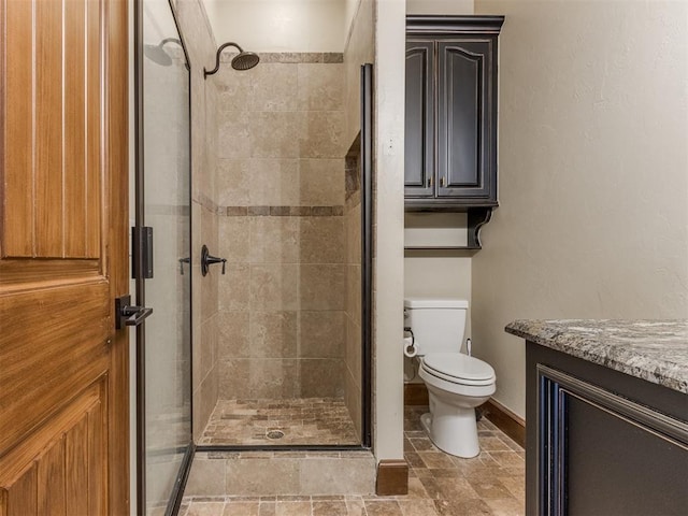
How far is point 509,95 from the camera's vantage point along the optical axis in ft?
8.50

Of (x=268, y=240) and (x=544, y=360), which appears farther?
(x=268, y=240)

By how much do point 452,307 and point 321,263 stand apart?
88 cm

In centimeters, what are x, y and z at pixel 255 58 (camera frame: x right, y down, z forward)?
(-47, -106, 232)

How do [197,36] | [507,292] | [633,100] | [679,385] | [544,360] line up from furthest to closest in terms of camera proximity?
[507,292] → [197,36] → [633,100] → [544,360] → [679,385]

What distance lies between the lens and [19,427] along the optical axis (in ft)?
1.91

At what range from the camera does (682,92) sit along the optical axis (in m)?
1.46

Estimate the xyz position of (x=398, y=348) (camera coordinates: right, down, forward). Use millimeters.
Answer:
(237, 396, 1903)

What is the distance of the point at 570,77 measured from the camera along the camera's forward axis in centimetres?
203

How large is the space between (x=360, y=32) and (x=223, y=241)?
148cm

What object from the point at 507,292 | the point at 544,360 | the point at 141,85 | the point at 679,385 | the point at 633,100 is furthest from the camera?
the point at 507,292

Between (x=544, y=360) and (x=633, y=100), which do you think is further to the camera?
(x=633, y=100)

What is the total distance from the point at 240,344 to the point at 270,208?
36.0 inches

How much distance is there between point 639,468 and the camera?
681 millimetres

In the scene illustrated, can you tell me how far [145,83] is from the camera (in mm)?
1201

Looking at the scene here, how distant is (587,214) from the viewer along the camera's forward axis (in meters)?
1.93

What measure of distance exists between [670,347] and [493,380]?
5.08 ft

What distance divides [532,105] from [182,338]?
210cm

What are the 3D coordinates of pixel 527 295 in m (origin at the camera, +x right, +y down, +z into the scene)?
(1.00, 0.20, 2.38)

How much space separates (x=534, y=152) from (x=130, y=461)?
226 cm

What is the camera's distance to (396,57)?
74.3 inches

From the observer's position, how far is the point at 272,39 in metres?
2.85

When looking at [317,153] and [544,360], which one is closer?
[544,360]
